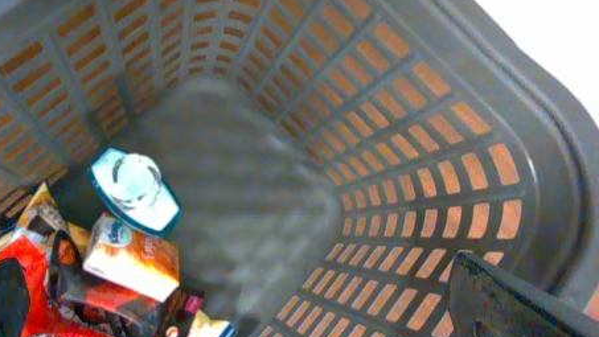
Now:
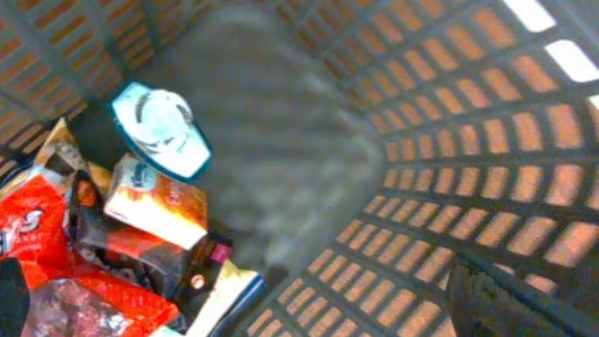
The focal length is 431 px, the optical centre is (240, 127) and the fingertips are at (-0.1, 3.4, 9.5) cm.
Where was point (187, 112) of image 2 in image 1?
[157, 172]
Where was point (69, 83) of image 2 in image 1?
[51, 151]
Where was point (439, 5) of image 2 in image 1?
[367, 75]
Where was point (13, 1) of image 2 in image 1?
[10, 85]
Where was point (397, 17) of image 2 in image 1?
[336, 85]
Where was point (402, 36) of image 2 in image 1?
[342, 100]
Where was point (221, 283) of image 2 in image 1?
[194, 334]
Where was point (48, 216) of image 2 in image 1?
[30, 274]
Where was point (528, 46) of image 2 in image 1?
[436, 107]
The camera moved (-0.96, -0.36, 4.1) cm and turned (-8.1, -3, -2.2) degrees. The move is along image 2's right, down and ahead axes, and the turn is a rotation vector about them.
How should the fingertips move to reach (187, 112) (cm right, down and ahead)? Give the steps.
In image 1: (157, 172)
Lens distortion: small
With the camera's turn undone = (157, 172) rotated by (8.1, 3, 2.2) degrees = (180, 108)
Disparity in x = 180 - 187 = -7 px, too small to triangulate
Depth by eye ≈ 22.0 cm
Right of the camera = (x - centre x) × depth / focal length = (187 - 240) × 22.0 / 431 = -2.7 cm
Down from the camera = (y - centre y) × depth / focal length = (112 - 127) × 22.0 / 431 = -0.8 cm
From the fingertips = (right, down, depth) - fingertips = (-2.7, -0.8, 22.0) - (-0.1, 3.4, 9.5) = (-2.6, -4.2, 12.5) cm
Would closing now pinch that exact spot? no
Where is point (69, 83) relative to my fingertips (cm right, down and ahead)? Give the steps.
In image 1: (51, 151)
Lens distortion: small
With the camera's turn undone = (51, 151) rotated by (8.1, 3, 2.2) degrees = (77, 83)
Disparity in x = 77 - 69 = 8 px, too small to triangulate
Depth by eye ≈ 30.4 cm
Right of the camera = (x - centre x) × depth / focal length = (69 - 240) × 30.4 / 431 = -12.1 cm
Down from the camera = (y - centre y) × depth / focal length = (83 - 127) × 30.4 / 431 = -3.1 cm
From the fingertips = (right, down, depth) - fingertips = (-12.1, -3.1, 30.4) - (-0.1, 3.4, 9.5) = (-12.0, -6.5, 20.9) cm
Would closing now pinch that exact spot? no
